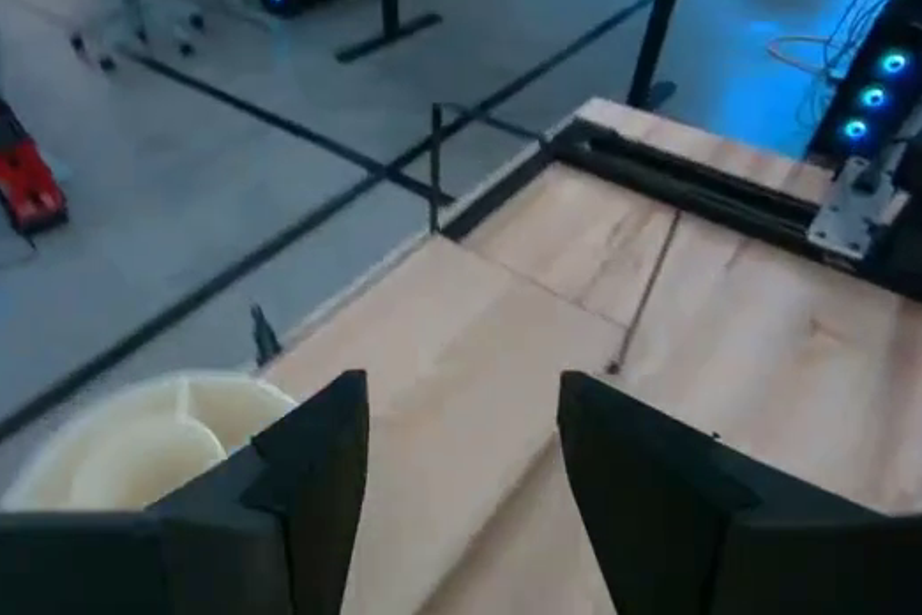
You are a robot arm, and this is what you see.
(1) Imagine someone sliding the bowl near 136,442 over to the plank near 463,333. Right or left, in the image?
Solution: right
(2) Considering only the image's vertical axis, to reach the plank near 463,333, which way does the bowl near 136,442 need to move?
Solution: up
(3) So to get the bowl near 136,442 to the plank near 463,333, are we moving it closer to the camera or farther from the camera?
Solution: farther
